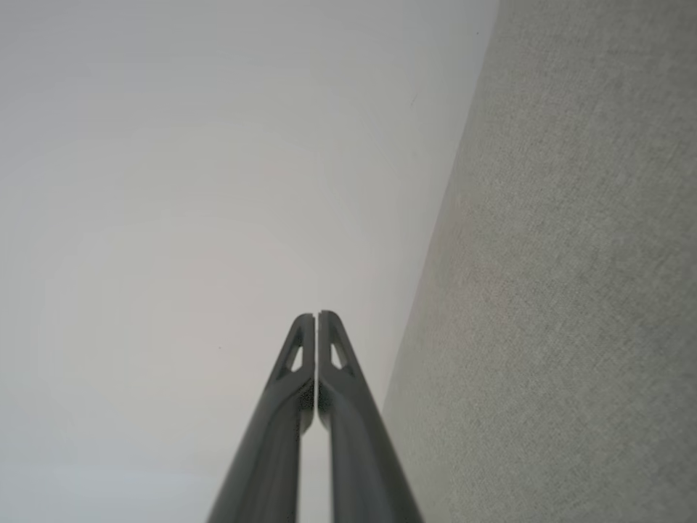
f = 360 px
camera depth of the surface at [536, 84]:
24 centimetres
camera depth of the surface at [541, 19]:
24 centimetres
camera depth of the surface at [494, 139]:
30 centimetres
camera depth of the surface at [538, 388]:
22 centimetres
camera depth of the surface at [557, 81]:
22 centimetres
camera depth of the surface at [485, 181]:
31 centimetres
